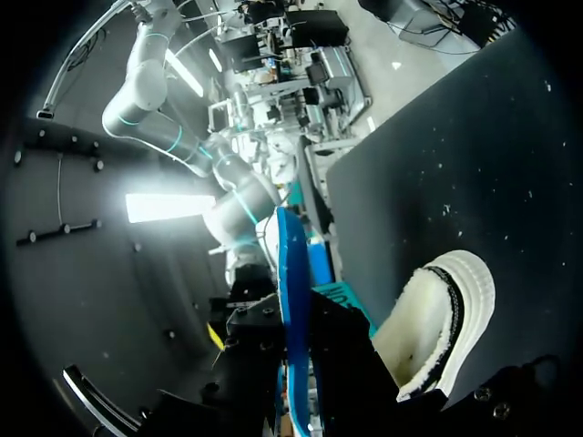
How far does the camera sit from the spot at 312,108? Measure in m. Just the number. 2.7
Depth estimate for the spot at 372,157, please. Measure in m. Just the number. 0.3
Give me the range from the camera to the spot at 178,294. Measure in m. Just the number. 2.6
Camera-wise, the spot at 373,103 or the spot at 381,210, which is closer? spot at 381,210
